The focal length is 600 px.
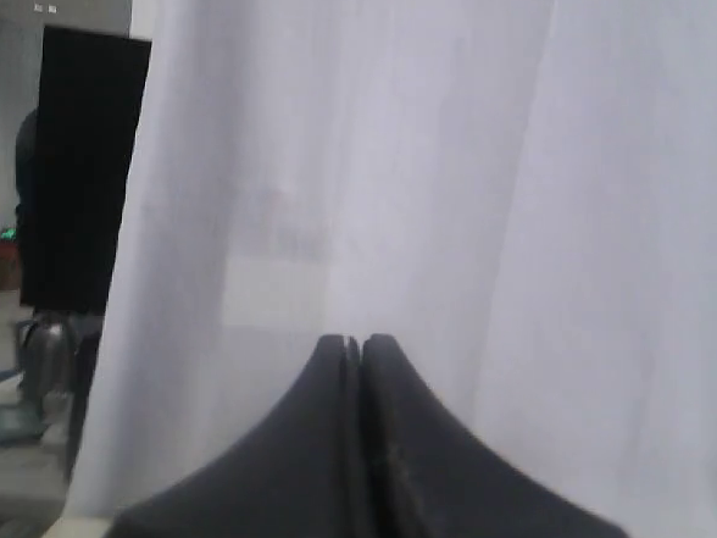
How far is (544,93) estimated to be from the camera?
62.8 cm

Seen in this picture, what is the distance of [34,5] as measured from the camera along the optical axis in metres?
3.247

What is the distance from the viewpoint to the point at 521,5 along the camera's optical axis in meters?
0.613

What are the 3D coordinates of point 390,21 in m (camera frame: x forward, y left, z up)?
(0.609, -0.033, 0.254)

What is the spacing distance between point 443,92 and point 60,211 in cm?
60.9

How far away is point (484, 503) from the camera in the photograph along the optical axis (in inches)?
2.46

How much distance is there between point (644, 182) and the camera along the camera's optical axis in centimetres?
64.9

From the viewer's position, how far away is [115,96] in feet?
2.889

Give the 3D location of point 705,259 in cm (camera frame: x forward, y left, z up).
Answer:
(66.4, -38.2, 1.1)

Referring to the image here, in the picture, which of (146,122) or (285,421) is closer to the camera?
(285,421)

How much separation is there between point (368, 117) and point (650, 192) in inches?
12.47

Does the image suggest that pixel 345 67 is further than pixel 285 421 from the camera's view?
Yes

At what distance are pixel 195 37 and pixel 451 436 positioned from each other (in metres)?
0.594

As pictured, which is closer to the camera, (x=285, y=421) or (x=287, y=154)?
(x=285, y=421)

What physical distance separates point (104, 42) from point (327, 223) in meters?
0.496

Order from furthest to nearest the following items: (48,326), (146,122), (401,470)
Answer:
1. (48,326)
2. (146,122)
3. (401,470)

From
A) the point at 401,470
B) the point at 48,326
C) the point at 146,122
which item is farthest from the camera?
the point at 48,326

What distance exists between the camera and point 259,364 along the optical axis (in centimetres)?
64.9

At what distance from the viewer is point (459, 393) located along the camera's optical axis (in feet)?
2.187

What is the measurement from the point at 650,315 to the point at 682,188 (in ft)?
0.470

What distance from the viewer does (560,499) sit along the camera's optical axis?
0.065 m

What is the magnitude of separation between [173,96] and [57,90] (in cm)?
38.7

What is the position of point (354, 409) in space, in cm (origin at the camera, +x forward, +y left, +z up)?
(10.4, 0.1, -2.4)
